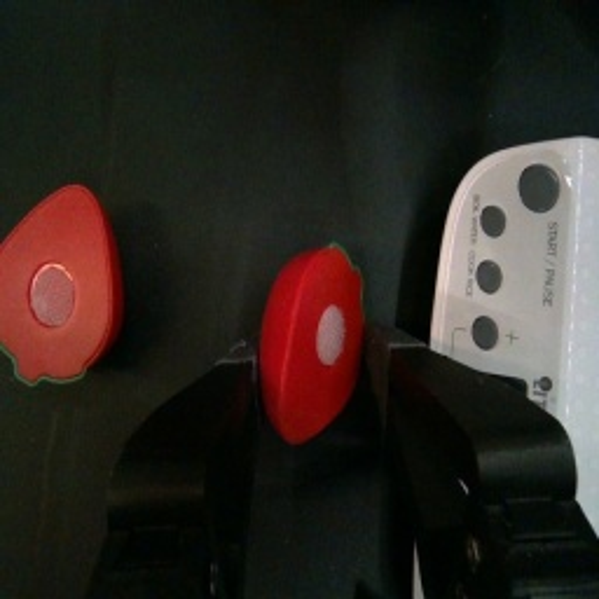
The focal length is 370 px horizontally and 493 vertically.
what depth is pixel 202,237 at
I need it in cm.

That's 14.9 centimeters.

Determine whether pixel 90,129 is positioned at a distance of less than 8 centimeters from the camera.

No.

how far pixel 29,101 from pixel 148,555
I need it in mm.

Roughly 157 millimeters.

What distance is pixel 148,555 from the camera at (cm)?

About 6.8 centimeters from the camera.

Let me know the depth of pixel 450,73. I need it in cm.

Pixel 450,73 sits about 15.9 centimeters away.

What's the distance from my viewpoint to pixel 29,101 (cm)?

Around 15.4 centimeters.

